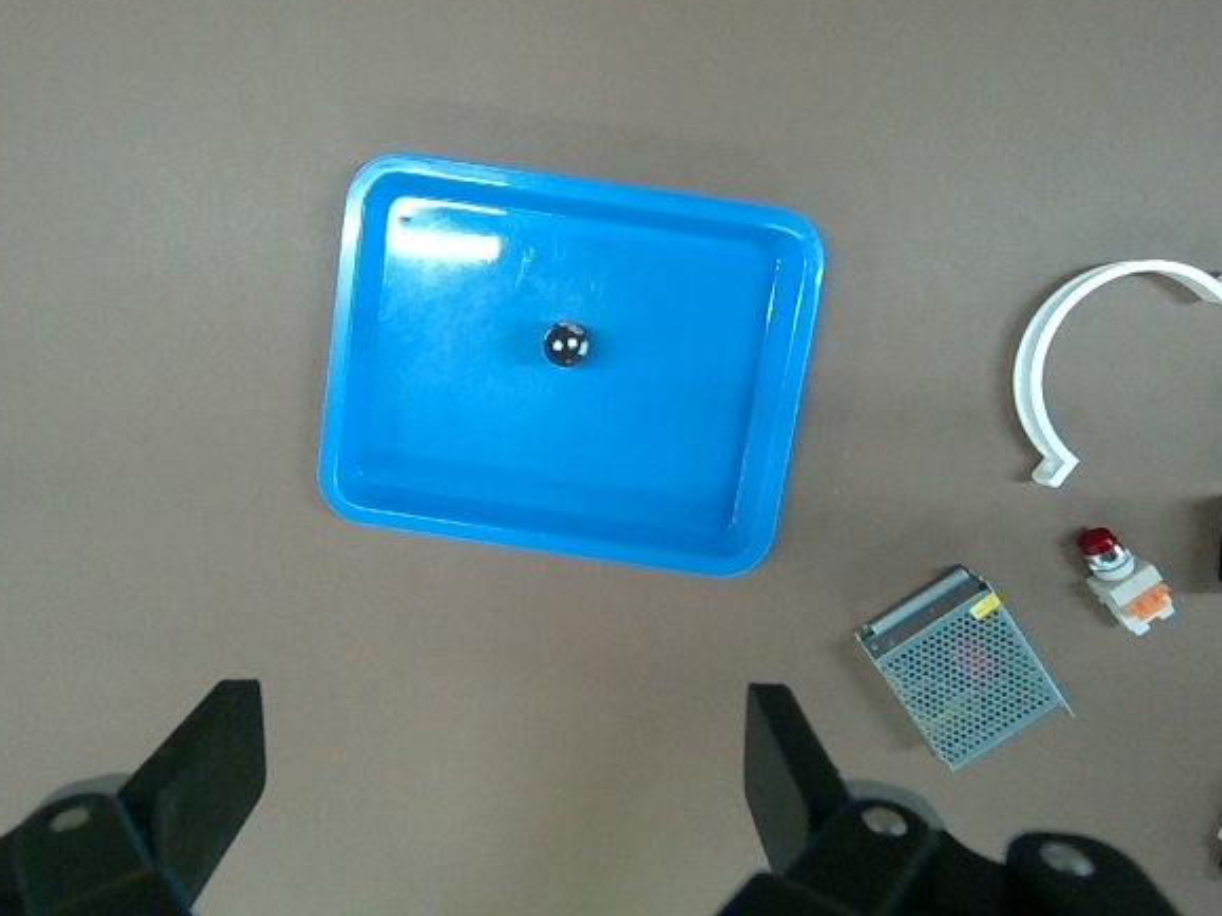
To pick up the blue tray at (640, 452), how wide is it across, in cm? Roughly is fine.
33
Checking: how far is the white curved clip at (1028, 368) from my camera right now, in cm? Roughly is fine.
58
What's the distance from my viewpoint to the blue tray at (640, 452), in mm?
615
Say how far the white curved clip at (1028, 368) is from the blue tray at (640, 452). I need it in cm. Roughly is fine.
29
